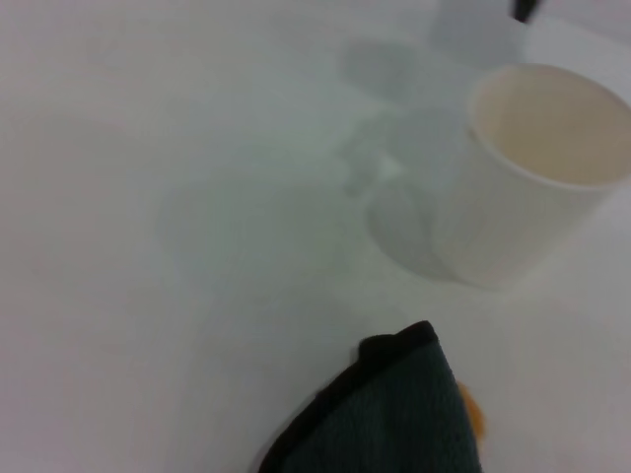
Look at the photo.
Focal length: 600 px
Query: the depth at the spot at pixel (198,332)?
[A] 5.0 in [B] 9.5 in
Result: B
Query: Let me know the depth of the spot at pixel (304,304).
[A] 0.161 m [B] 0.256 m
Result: B
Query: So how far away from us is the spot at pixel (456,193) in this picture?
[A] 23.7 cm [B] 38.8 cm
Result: A
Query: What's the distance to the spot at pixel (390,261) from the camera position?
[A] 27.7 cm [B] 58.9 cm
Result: A
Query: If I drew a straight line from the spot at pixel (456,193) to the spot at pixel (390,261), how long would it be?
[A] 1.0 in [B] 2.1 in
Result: B
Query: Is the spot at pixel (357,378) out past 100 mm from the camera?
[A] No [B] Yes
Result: B
